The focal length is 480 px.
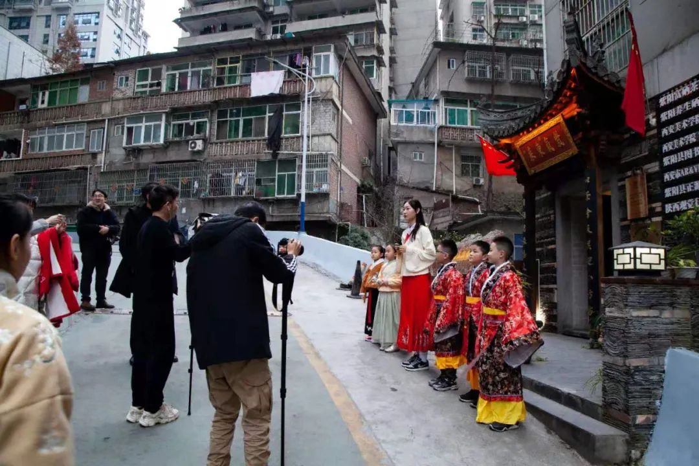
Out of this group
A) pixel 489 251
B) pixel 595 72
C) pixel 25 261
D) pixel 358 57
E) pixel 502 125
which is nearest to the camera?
pixel 25 261

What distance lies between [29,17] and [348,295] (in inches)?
2057

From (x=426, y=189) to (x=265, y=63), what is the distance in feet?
34.3

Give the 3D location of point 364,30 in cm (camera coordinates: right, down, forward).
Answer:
(92, -1275, 3002)

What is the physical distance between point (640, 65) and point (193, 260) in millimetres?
6734

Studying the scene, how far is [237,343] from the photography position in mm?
2850

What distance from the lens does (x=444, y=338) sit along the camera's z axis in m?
5.02

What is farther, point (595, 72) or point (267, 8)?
point (267, 8)

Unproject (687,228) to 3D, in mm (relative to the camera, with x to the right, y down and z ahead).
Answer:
(3954, -57, 5578)

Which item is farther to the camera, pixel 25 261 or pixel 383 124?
pixel 383 124

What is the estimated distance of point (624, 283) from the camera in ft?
12.1

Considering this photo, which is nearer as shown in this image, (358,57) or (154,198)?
(154,198)

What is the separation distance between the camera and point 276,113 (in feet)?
75.5

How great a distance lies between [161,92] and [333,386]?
24.3 m

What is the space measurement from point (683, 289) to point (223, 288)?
3.45 meters

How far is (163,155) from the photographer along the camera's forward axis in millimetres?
24969

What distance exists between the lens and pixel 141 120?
25359mm

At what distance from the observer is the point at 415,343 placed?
581 centimetres

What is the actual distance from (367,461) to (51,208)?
28.6 m

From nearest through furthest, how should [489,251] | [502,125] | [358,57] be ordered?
[489,251] → [502,125] → [358,57]

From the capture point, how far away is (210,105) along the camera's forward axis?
24.2 meters

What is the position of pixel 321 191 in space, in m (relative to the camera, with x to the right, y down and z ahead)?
(-1.30, -1.93, 22.02)

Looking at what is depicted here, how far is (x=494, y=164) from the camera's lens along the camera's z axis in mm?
10914
